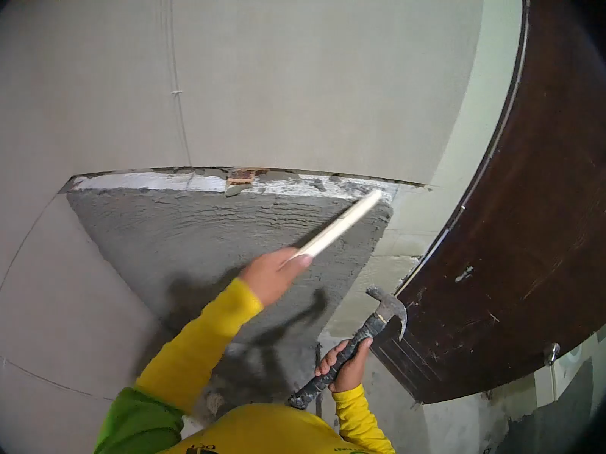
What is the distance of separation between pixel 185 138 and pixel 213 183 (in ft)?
0.379

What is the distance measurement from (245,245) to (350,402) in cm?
43.4

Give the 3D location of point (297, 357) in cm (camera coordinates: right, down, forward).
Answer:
(-2.3, 83.9, 134.5)

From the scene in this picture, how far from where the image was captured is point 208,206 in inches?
18.72

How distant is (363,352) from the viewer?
384 millimetres

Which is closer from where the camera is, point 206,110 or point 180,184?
point 206,110

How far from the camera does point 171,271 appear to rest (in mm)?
683

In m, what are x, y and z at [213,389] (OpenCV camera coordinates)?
(-0.535, 1.008, 1.118)

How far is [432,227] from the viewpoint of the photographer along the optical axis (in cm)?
63.9

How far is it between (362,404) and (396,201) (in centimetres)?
47.3

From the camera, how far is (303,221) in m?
0.505

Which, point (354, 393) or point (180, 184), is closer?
point (354, 393)

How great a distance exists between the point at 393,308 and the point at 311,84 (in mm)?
434

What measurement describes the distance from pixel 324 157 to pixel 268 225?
19.1cm

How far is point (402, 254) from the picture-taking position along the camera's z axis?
0.736 meters

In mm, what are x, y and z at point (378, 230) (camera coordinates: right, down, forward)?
(180, 7, 539)

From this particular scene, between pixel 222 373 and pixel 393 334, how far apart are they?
1080 millimetres

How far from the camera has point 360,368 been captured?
15.02 inches

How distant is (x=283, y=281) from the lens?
33.7cm

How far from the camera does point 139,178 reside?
460 mm
